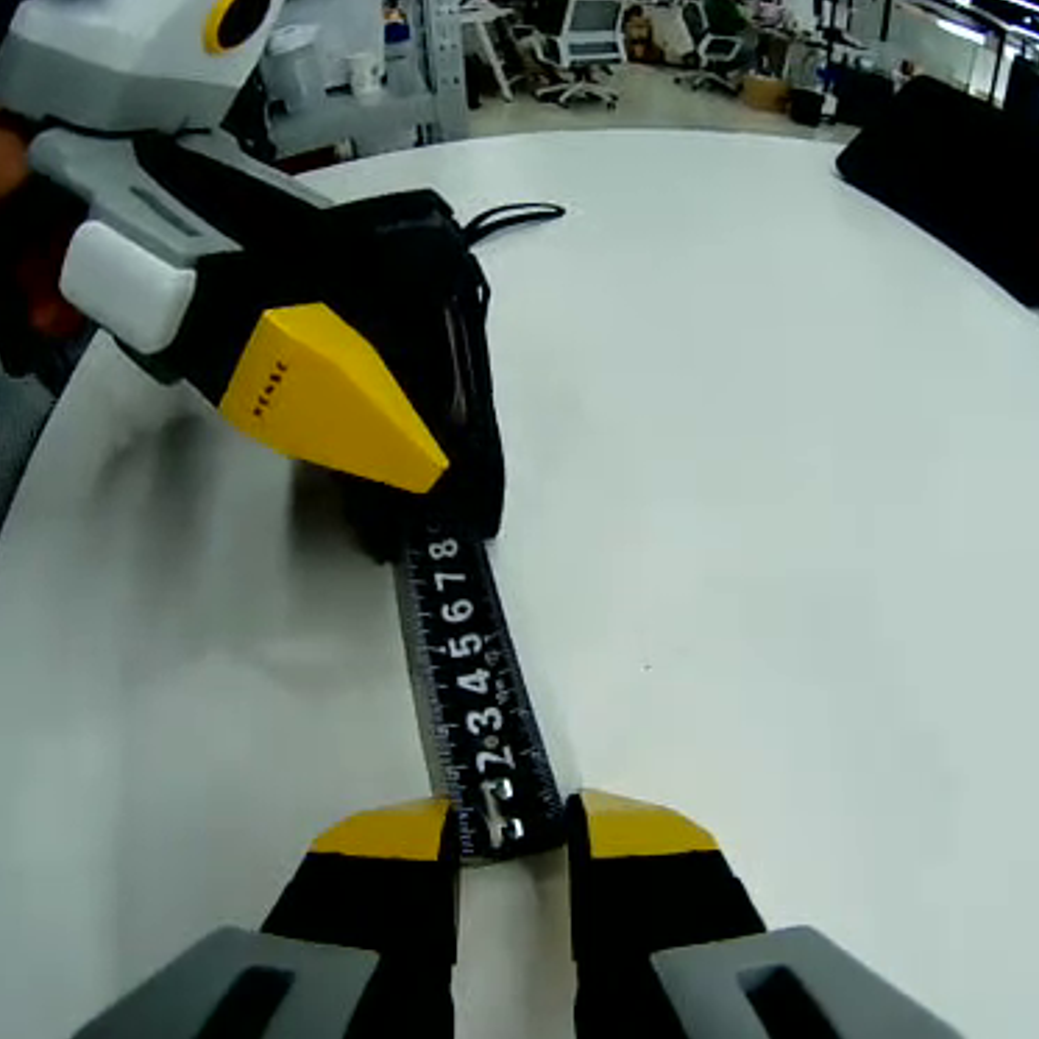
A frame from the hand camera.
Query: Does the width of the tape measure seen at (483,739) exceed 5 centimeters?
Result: no
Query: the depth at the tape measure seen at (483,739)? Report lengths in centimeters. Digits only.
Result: 11.6
